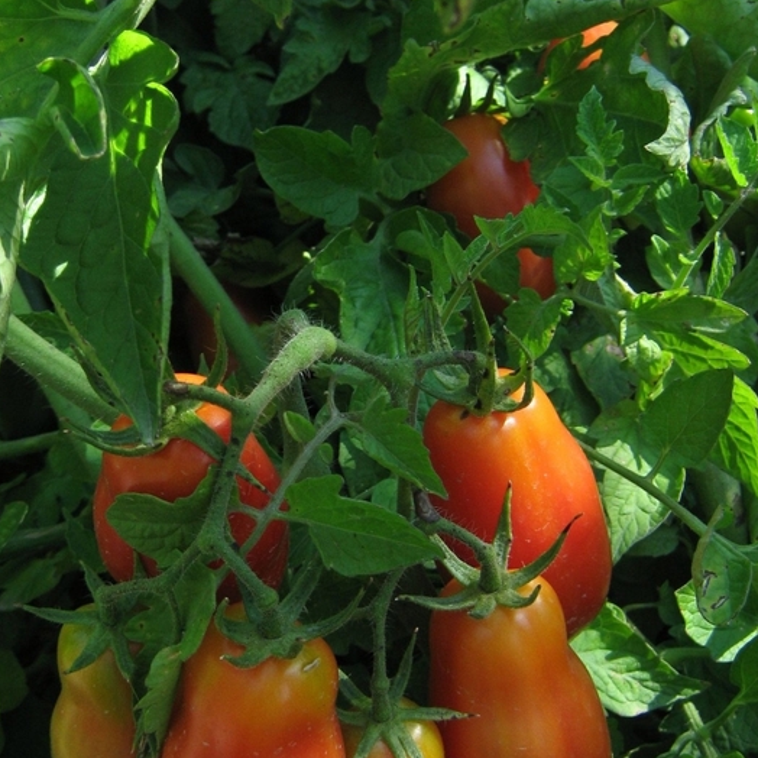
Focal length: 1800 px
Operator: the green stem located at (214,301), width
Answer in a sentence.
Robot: I'd put it at 0.7 cm.
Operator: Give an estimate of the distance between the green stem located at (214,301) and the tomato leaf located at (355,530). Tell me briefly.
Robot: About 13.4 cm, straight-line.
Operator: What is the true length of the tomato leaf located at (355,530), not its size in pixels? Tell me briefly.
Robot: 3.2 cm, roughly.
